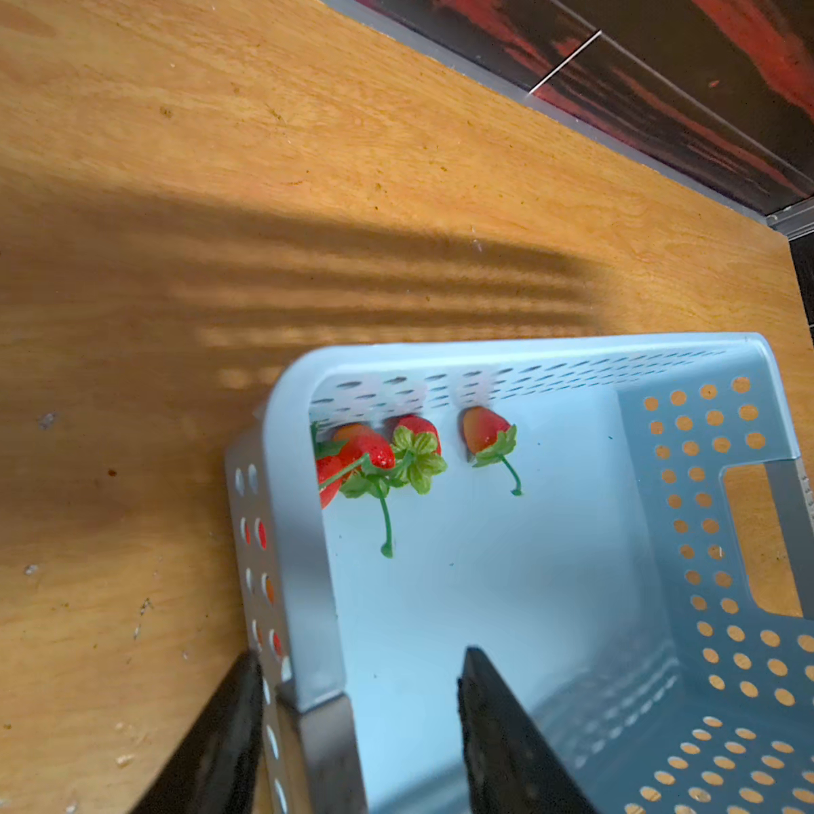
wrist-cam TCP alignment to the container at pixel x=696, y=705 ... Right 21.2 centimetres, then down 18.5 centimetres
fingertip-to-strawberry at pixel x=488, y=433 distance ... 15.0 centimetres
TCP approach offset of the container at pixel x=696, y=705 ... 10.6 centimetres
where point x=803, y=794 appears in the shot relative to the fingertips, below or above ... Below
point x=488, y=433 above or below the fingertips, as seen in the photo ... Above
